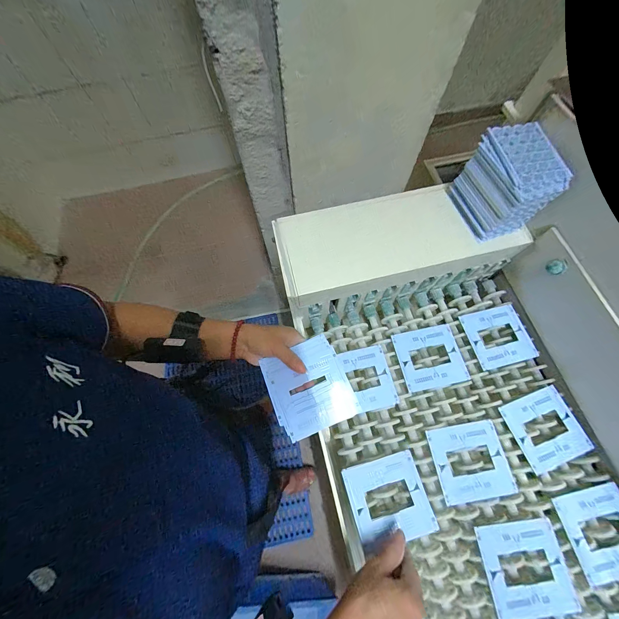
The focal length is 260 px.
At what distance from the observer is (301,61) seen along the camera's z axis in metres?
0.461

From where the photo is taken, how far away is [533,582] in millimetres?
355

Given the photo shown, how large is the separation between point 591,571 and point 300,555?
1.089m

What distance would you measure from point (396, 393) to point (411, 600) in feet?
0.769

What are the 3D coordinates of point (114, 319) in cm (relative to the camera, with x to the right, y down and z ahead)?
(-27.0, 1.3, 36.7)

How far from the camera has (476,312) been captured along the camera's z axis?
48.9cm

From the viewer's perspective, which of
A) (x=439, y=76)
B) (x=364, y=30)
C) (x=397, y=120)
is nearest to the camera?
(x=364, y=30)

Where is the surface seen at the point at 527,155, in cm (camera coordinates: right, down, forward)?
(29.7, -21.0, 36.1)

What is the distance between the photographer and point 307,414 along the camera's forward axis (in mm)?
383

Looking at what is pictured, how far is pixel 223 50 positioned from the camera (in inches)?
17.68

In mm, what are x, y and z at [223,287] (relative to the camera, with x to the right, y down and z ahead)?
(-464, -118, 1436)

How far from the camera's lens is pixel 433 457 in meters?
0.409

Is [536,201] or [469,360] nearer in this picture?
[536,201]

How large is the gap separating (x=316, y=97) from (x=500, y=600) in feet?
2.800

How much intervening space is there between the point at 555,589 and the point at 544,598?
0.020 meters

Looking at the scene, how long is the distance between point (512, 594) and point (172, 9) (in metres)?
0.974

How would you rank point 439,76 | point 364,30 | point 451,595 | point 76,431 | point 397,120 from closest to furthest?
1. point 76,431
2. point 451,595
3. point 364,30
4. point 439,76
5. point 397,120

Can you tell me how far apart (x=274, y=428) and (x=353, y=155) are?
119.5 cm

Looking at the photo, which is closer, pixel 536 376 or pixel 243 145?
pixel 536 376

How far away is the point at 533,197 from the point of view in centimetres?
35.2

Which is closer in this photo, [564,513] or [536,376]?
[564,513]

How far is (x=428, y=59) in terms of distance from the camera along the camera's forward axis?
509 mm

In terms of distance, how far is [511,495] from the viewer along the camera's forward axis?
1.282 feet
